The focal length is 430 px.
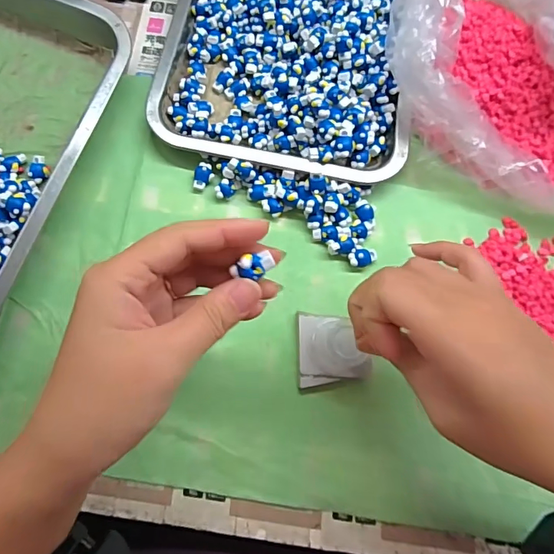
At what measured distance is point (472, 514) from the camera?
0.322 meters

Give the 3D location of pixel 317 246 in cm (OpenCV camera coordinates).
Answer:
(2.9, -2.7, 34.1)

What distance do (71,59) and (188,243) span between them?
261 mm

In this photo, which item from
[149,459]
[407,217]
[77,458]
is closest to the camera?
[77,458]

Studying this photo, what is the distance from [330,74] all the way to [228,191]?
131mm

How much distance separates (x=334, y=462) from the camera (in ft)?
1.040

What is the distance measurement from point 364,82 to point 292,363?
229 millimetres

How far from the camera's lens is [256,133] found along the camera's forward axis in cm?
33.6

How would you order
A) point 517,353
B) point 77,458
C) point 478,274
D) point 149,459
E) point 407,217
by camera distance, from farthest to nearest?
1. point 407,217
2. point 149,459
3. point 478,274
4. point 517,353
5. point 77,458

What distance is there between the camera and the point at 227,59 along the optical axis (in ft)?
1.143

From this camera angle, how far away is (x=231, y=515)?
11.90 inches

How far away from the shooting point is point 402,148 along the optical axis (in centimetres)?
34.8

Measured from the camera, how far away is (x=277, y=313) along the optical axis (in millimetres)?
327

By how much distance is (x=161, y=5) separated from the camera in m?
0.361

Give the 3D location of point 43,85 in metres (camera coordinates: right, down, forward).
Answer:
(-0.200, -0.163, 0.325)

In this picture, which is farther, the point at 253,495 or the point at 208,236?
the point at 253,495

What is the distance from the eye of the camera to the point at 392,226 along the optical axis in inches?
13.86

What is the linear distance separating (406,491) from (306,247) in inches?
6.66

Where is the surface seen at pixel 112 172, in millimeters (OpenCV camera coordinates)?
(-134, -85, 327)

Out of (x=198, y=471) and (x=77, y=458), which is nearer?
(x=77, y=458)

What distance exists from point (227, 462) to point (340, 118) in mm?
257

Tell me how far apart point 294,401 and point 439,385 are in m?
0.121

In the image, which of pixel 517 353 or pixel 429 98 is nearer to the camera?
pixel 517 353
